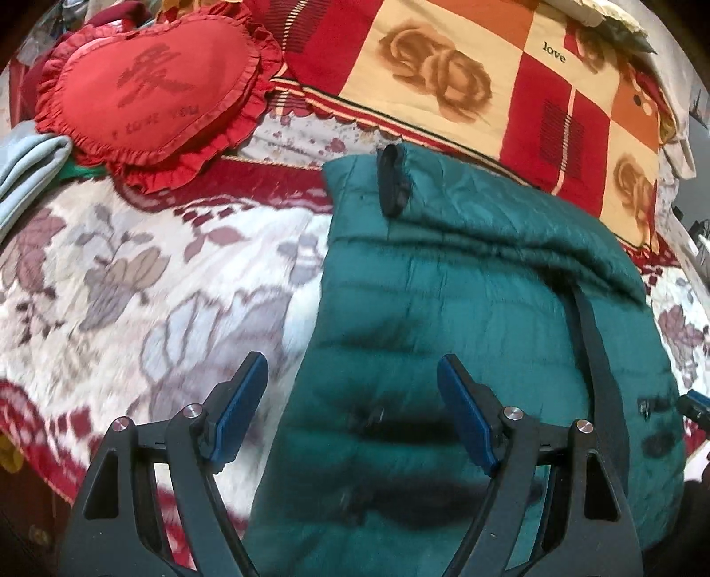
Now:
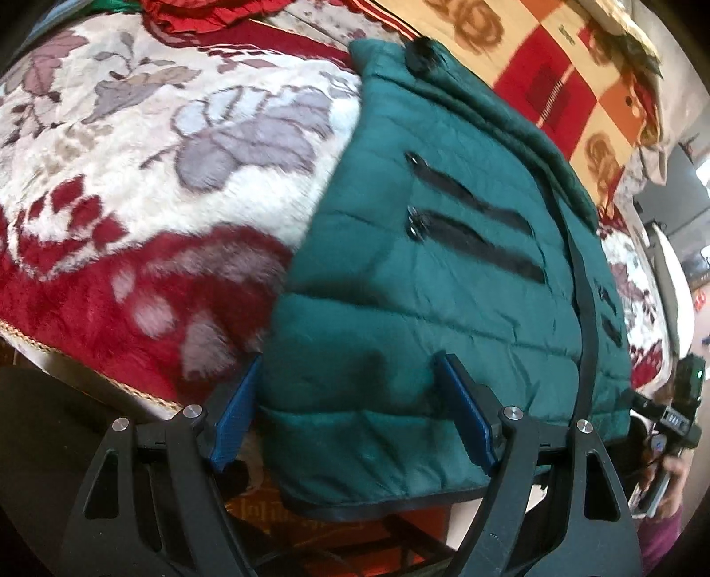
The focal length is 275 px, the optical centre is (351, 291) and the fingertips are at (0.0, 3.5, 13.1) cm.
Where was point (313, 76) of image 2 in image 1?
[270, 258]
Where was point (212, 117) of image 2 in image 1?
[171, 356]
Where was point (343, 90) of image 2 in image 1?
[309, 265]
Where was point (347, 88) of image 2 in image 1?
[315, 257]
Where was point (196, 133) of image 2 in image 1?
[160, 381]
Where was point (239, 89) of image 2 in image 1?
[196, 302]
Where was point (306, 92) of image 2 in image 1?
[255, 304]
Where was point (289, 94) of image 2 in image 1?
[238, 311]
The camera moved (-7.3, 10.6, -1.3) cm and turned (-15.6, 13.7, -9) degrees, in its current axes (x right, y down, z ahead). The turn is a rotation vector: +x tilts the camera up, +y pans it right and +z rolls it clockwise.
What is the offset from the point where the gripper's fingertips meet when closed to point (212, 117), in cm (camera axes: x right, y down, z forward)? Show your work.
Same point in image 1: (171, 356)
Lens distortion: noticeable, but triangulation still works here
Corrected for the turn = (171, 356) rotated by (15.6, -13.7, 9) degrees = (57, 245)
Shift in x = 57 − 212 = -155 px
Pixels from centre = 57 − 351 = -294 px
Depth = (focal length × move right − pixels from centre × move ahead) / shift = (275 × (-7.3) − (-294) × (-1.3)) / (-155) = (-2007.5 − 382.2) / (-155) = -2389.7 / (-155) = 15.4 cm
Right of the camera ≈ -10.3 cm
Down from the camera ≈ -12.9 cm
Offset = (right, down, depth) − fingertips = (-10.3, -12.9, 15.4) − (0.0, 3.5, 13.1) = (-10.3, -16.4, 2.3) cm
Between the fingers? no
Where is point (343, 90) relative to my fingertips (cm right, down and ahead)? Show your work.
Same point in image 1: (309, 265)
Lens distortion: noticeable, but triangulation still works here
Corrected for the turn = (309, 265) rotated by (15.6, -13.7, 9) degrees = (244, 167)
Shift in x = 244 − 343 = -99 px
Pixels from centre = 244 − 351 = -107 px
Depth = (focal length × move right − pixels from centre × move ahead) / shift = (275 × (-7.3) − (-107) × (-1.3)) / (-99) = (-2007.5 − 139.1) / (-99) = -2146.6 / (-99) = 21.7 cm
Right of the camera ≈ -0.8 cm
Down from the camera ≈ -19.6 cm
Offset = (right, down, depth) − fingertips = (-0.8, -19.6, 21.7) − (0.0, 3.5, 13.1) = (-0.8, -23.1, 8.6) cm
Between the fingers? no
